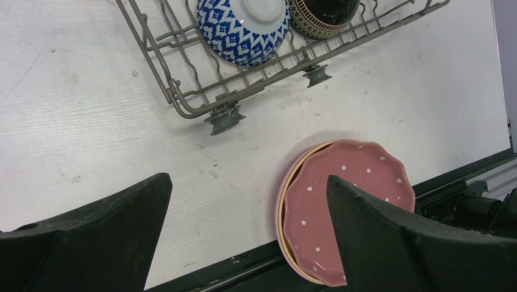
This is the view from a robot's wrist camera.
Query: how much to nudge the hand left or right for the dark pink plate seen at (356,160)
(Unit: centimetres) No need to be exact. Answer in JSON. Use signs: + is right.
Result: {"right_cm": 14}
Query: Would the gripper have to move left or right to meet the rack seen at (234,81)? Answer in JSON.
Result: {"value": "left"}
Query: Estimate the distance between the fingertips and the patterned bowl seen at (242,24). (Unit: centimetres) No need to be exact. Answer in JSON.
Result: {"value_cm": 20}
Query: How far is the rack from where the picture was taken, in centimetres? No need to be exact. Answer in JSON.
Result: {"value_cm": 34}
